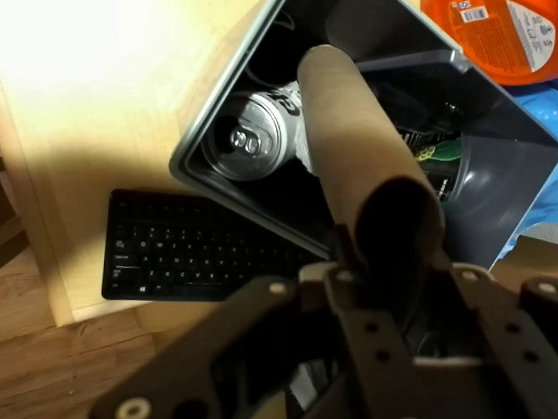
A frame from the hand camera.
[request] In this picture, how far from the camera is point column 386, row 2?
[1] 40.1 cm [2] 25.8 cm [3] 62.1 cm [4] 96.3 cm
[reply] 2
[request] I'm trying to figure out if point column 411, row 140 or point column 323, row 66 is closer to the camera. Which?
[1] point column 411, row 140 [2] point column 323, row 66
[reply] 2
[request] Could you estimate how far point column 30, row 355 is from the camera?
[1] 144.5 cm [2] 67.4 cm
[reply] 1
[request] If I'm looking through this camera, how far away is point column 351, row 42?
[1] 53.4 cm [2] 89.2 cm [3] 32.0 cm
[reply] 3
[request] What distance is point column 382, row 403 from the camera at?
[1] 3.0 cm [2] 11.7 cm [3] 7.4 cm [4] 4.7 cm
[reply] 3
[request] From this vantage point, how far off is point column 411, row 402?
[1] 7.4 cm [2] 4.5 cm
[reply] 1
